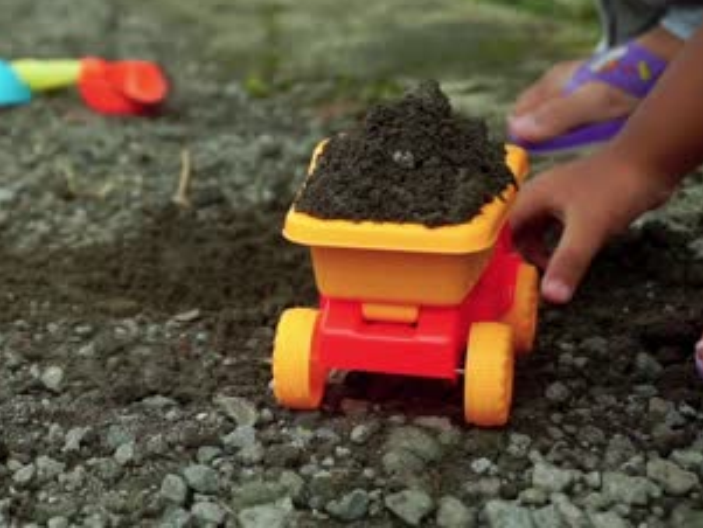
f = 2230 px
Is the spot at pixel column 113, row 213 nearer to the point the photo was taken from than the toy dump truck at column 412, row 304? Format: JSON
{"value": false}
How much extra depth does the spot at pixel column 164, row 272 have over the spot at pixel column 447, row 330 (centimetres)? Round it. Format: JSON
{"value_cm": 26}
How far does the yellow wheel at column 489, row 374 lie from the point of view of this shot (centimetres)? Round it. Format: JSON
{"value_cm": 116}
i need the depth for the spot at pixel column 472, row 232
(in centimetres) Round it. Format: JSON
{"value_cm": 115}
Q: distance between the yellow wheel at column 489, row 374 and the toy dump truck at column 412, row 304 (centimetres)? Round it. Format: JSON
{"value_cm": 6}
